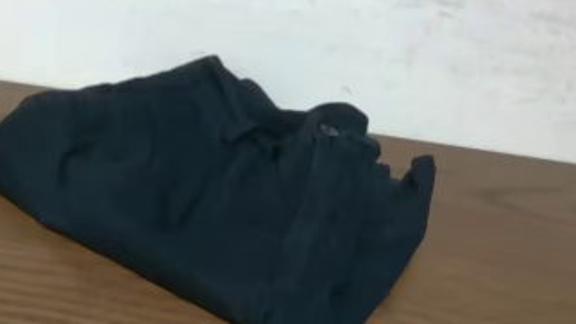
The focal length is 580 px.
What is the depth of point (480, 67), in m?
0.57
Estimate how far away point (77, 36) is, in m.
0.58
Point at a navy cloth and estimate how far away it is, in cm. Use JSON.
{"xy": [229, 192], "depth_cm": 43.7}
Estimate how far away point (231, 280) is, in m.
0.34
